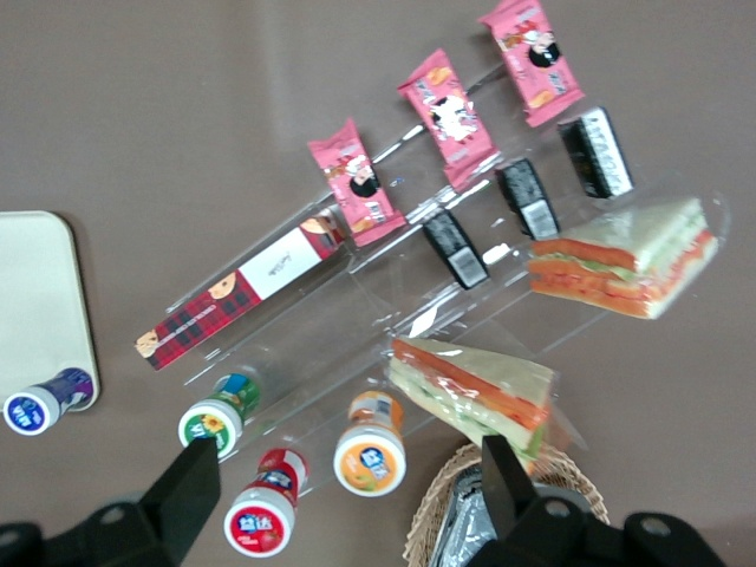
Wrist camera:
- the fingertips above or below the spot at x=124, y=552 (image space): above
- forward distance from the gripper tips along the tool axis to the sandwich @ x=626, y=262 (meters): 0.145
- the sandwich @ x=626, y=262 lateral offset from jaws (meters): 0.166 to the right
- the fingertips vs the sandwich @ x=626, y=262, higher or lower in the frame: lower
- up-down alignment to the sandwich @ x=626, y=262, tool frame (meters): 0.049 up
